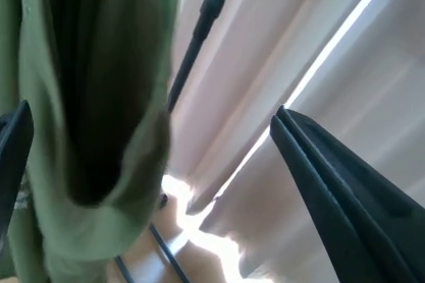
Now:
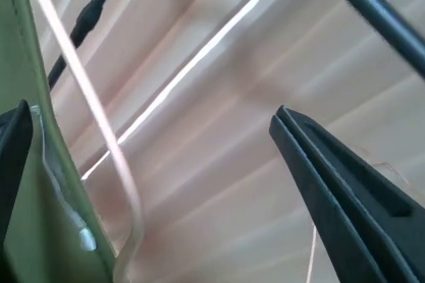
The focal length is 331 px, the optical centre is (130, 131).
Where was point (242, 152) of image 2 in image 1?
out of view
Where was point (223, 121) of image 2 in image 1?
[394, 96]
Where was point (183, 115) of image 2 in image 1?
[334, 101]
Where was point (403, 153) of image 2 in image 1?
out of view
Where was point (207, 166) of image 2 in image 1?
[379, 158]
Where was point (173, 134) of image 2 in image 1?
[324, 127]
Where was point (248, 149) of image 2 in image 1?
out of view
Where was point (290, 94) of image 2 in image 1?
out of view
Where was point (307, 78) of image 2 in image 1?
out of view
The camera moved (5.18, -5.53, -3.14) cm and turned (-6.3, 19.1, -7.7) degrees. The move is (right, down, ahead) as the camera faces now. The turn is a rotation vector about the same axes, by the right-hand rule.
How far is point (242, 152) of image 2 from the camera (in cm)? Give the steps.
Same point in image 1: out of view, so can't triangulate
Estimated depth ≈ 66.0 cm
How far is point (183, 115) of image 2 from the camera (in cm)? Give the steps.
Same point in image 1: (334, 101)
Lens distortion: small
Corrected for the turn = (334, 101) rotated by (6.3, -19.1, 7.7) degrees = (209, 88)
Parallax in y = 88 - 115 = -27 px
Pixels from centre = 88 - 131 = -43 px
Depth = (focal length · move down - pixels from centre · move ahead) / parallax = (331 · (-5.53) - (-43) · (-3.14)) / (-27) = (-1830.43 - 135.02) / (-27) = -1965.45 / (-27) = 72.8 cm
